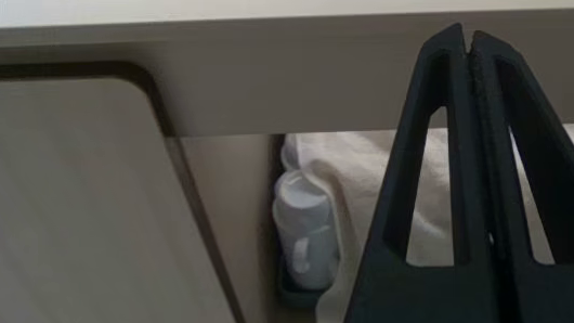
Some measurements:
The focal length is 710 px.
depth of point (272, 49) Around 16.8in
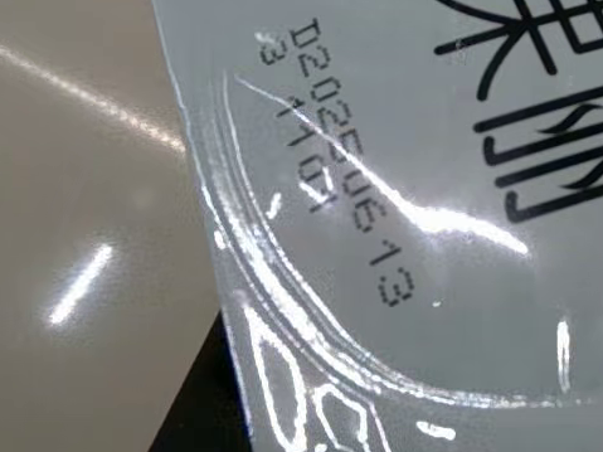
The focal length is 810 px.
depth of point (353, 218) Around 2.9in
